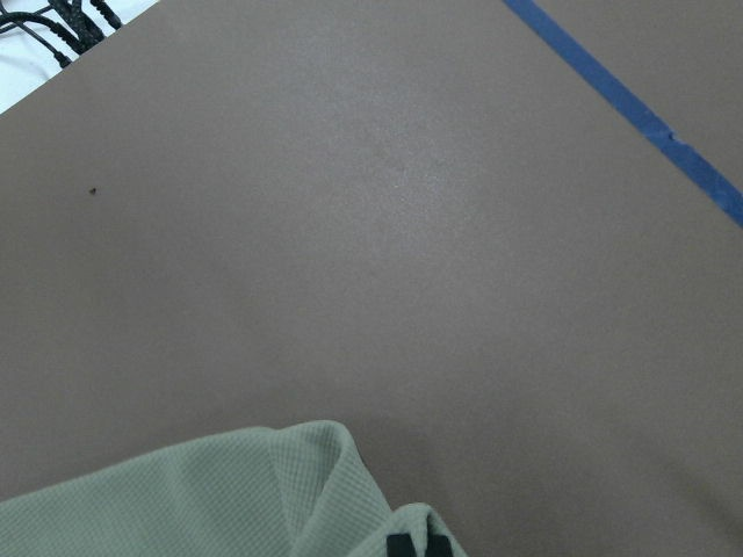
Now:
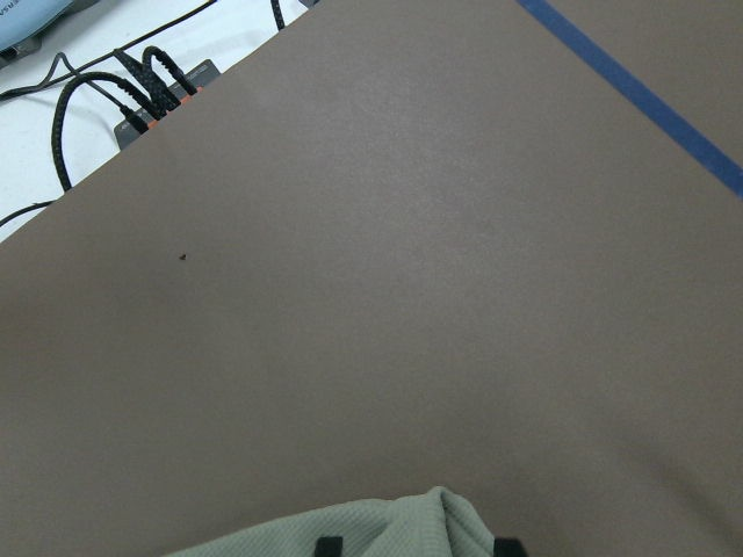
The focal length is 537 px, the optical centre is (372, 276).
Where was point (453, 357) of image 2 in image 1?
[355, 290]
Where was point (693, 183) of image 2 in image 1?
[604, 120]
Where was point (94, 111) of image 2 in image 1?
[37, 64]
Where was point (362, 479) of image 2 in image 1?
[256, 410]
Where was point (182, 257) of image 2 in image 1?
[93, 191]
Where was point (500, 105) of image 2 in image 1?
[420, 42]
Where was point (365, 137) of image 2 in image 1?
[283, 73]
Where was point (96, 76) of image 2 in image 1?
[26, 17]
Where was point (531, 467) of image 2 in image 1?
[425, 397]
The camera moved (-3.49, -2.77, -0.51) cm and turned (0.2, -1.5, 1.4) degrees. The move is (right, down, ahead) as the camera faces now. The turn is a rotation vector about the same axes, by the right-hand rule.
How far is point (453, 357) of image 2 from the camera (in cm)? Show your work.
Match in image 1: (355, 290)
Lens distortion: small
Without the rotation = (355, 290) rotated by (-0.2, 1.5, -1.4) degrees = (369, 292)
Parallax in x = 369 - 453 = -84 px
Pixels from centre = 369 - 372 = -3 px
Depth = (focal length · move right - pixels from centre · move ahead) / parallax = (537 · (-3.49) - (-3) · (-0.51)) / (-84) = (-1874.13 - 1.53) / (-84) = -1875.66 / (-84) = 22.3 cm
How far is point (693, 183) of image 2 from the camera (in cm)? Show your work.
Match in image 1: (604, 120)
Lens distortion: small
Without the rotation = (604, 120) rotated by (-0.2, 1.5, -1.4) degrees = (617, 114)
Parallax in x = 617 - 693 = -76 px
Pixels from centre = 617 - 372 = 245 px
Depth = (focal length · move right - pixels from centre · move ahead) / parallax = (537 · (-3.49) - 245 · (-0.51)) / (-76) = (-1874.13 - (-124.95)) / (-76) = -1749.18 / (-76) = 23.0 cm
